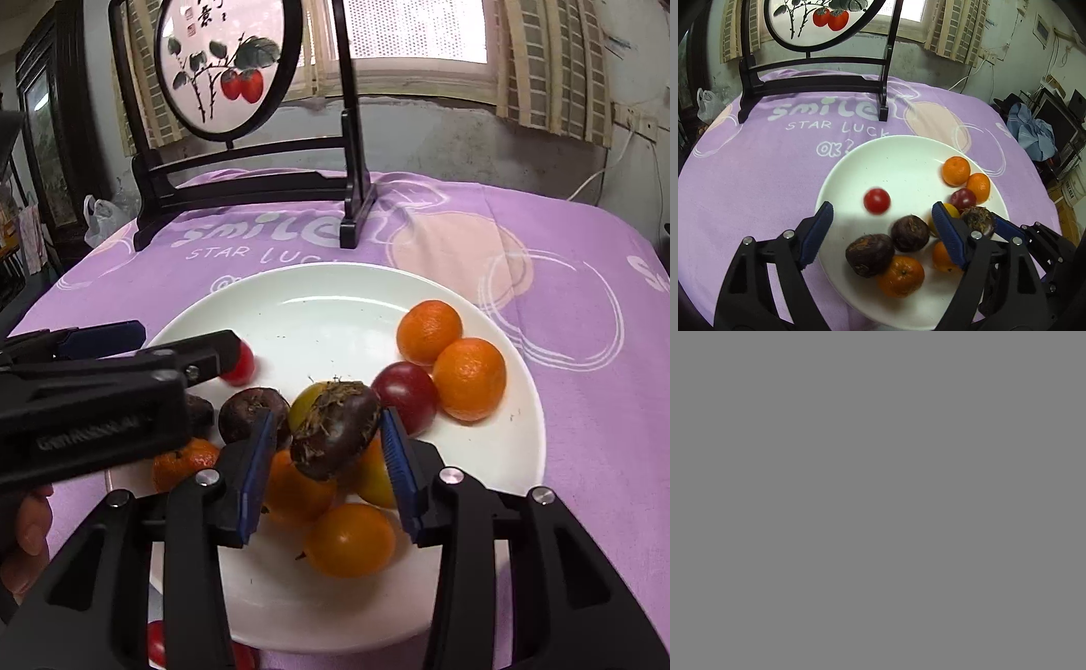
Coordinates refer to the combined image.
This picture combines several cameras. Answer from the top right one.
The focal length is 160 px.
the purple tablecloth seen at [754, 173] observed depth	17.6 cm
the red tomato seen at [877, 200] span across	3.1 cm
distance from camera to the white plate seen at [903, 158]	22.9 cm
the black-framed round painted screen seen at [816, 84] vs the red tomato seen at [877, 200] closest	the red tomato
